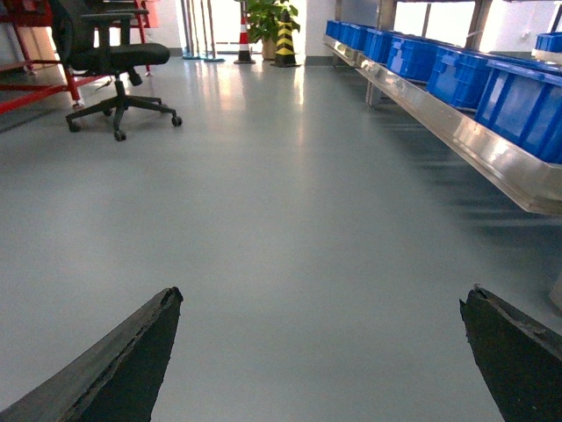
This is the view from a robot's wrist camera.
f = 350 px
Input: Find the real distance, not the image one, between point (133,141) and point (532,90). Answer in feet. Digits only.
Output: 5.9
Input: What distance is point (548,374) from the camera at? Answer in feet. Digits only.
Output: 0.2
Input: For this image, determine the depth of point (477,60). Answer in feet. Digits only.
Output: 3.5
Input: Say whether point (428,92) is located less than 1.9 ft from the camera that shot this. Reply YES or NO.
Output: NO
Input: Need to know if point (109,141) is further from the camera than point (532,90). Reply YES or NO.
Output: YES
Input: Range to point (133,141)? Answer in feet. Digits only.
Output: 6.3
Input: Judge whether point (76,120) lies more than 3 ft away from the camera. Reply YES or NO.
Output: YES
